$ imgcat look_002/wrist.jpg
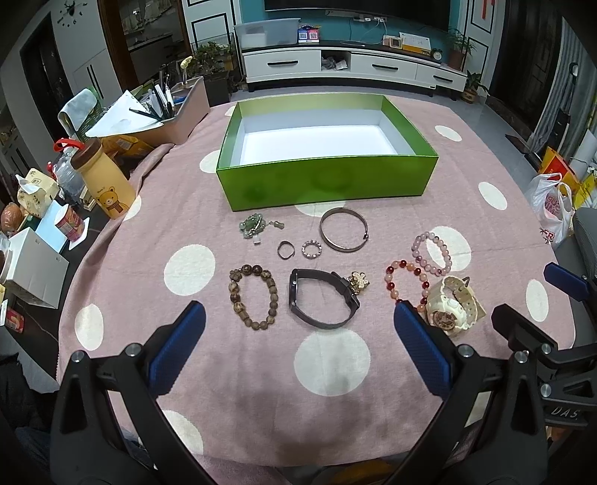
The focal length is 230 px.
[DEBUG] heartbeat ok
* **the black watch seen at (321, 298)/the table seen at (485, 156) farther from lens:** the table
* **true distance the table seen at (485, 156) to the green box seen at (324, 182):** 430 mm
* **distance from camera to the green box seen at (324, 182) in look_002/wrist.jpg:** 273 mm
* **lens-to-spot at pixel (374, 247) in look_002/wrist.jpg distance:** 262 mm
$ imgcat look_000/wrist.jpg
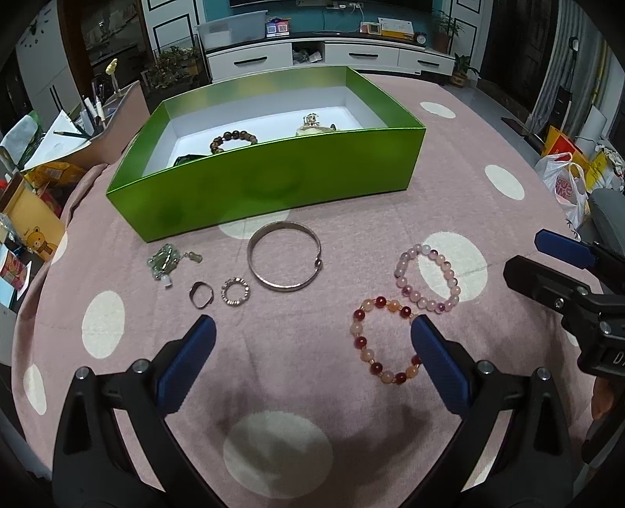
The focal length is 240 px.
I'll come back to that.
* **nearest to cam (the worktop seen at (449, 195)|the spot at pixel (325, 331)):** the spot at pixel (325, 331)
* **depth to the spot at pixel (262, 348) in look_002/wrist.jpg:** 204 mm
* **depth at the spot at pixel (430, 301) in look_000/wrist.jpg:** 163 mm
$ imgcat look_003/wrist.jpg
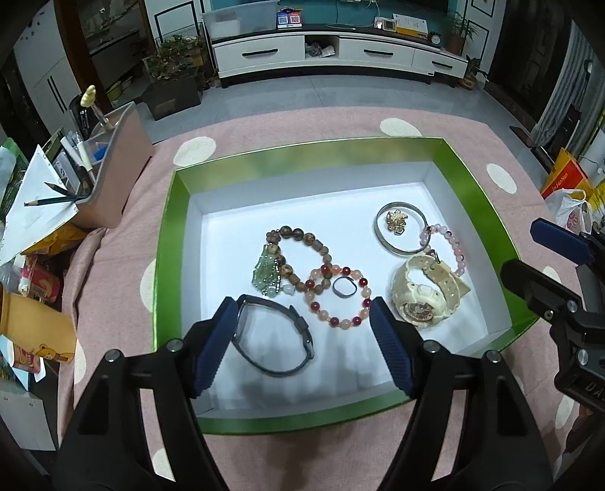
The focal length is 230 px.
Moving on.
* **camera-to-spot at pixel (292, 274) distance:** 204 mm
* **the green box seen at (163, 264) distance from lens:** 144 mm
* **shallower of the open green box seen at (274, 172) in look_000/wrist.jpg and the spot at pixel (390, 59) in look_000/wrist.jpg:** the open green box seen at (274, 172) in look_000/wrist.jpg
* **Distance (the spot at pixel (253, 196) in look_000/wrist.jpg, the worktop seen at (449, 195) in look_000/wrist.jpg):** 203 mm
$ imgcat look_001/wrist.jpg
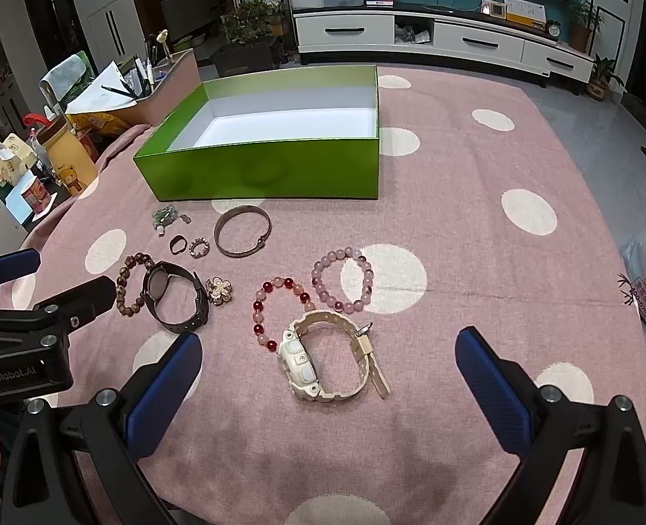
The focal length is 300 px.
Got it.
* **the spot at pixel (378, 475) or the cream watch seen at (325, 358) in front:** the spot at pixel (378, 475)
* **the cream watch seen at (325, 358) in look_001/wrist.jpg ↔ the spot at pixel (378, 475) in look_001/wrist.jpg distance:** 98 mm
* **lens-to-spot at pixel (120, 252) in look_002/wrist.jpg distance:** 269 mm
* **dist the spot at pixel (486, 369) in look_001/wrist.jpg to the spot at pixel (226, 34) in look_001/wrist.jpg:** 2263 mm
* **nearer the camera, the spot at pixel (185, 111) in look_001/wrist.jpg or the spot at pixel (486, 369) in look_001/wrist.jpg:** the spot at pixel (486, 369) in look_001/wrist.jpg
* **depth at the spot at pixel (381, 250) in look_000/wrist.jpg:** 194 mm
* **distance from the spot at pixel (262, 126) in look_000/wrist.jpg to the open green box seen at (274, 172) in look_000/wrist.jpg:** 175 mm
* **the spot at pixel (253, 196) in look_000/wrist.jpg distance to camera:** 194 mm
